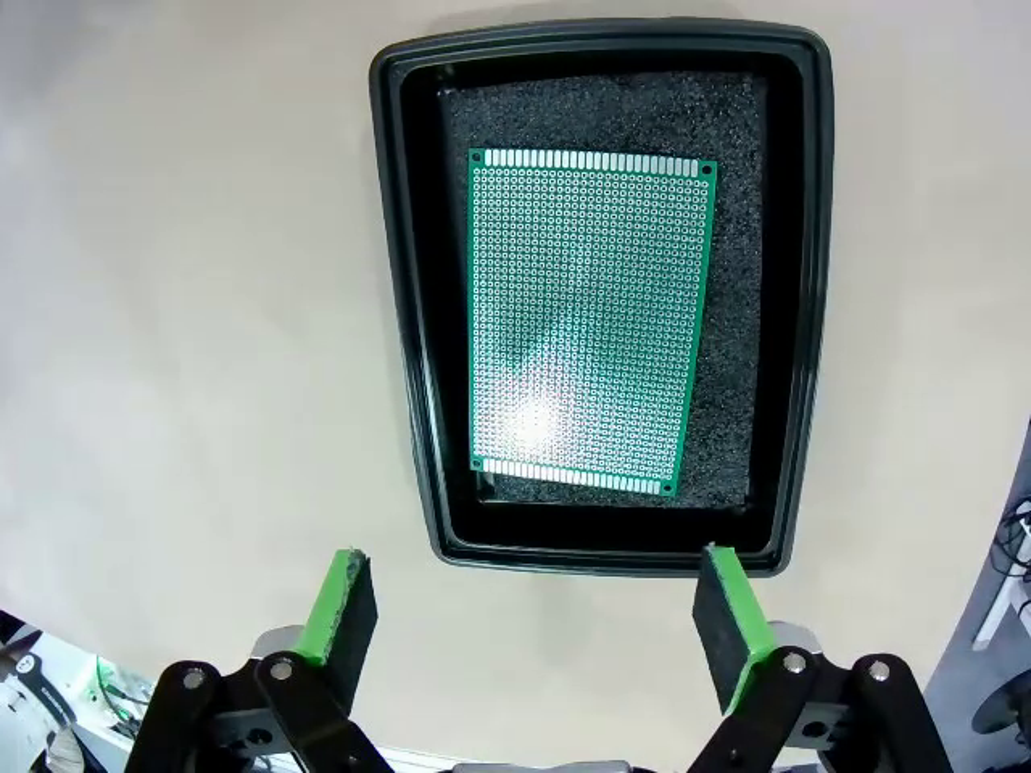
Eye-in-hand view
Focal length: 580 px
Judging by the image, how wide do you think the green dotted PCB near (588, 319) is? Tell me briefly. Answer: 8.1 cm wide.
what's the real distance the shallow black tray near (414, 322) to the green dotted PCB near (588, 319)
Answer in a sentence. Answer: It's about 5.9 cm.
